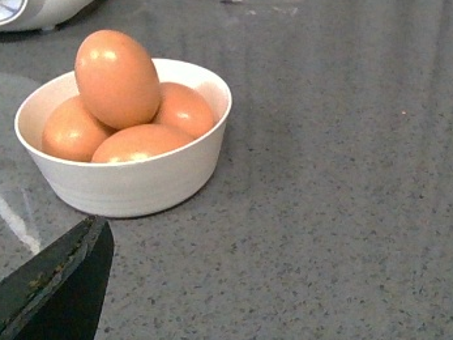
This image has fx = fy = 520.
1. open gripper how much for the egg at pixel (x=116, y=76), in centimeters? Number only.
4.1
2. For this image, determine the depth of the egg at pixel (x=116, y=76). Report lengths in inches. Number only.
10.6
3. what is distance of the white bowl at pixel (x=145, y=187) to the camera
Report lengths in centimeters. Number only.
25.8
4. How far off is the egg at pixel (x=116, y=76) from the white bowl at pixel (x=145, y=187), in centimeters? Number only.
5.9
